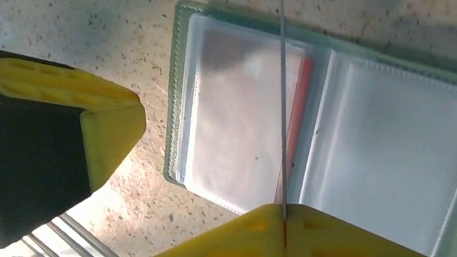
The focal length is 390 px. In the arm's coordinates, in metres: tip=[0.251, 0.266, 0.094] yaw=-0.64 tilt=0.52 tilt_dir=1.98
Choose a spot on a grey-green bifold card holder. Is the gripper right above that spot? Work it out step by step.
Grey-green bifold card holder: pixel (404, 148)
Where the gripper would land: (368, 128)
Offset right in the image ~ 0.015 m
Offset up in the image ~ -0.006 m
Image right, in the arm's axes = (cos(yaw), sin(yaw)) = (cos(-0.64), sin(-0.64)) = (0.802, -0.597)
Image up, in the arm's axes = (-sin(yaw), cos(yaw)) = (0.597, 0.802)
Move = offset right * image right + offset up * image up = 0.015 * (0.802, -0.597) + (-0.006) * (0.597, 0.802) = (0.008, -0.014) m
Target = tip + move = (0.251, 0.266) + (0.008, -0.014) = (0.259, 0.252) m
Length of the move = sqrt(0.008**2 + (-0.014)**2) = 0.016 m
Lined up (within 0.02 m)? 0.016 < 0.02, so yes
